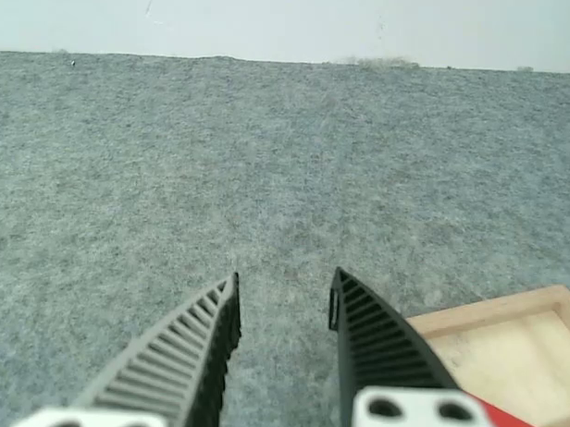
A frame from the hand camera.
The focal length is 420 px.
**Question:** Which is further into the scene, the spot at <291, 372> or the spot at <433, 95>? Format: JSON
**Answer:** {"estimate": "spot at <433, 95>"}

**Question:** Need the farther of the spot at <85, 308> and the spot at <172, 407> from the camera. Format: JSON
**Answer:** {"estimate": "spot at <85, 308>"}

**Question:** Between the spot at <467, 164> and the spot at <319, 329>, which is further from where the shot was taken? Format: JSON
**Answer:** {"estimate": "spot at <467, 164>"}

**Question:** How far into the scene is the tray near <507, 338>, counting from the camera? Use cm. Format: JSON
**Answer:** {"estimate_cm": 18.9}

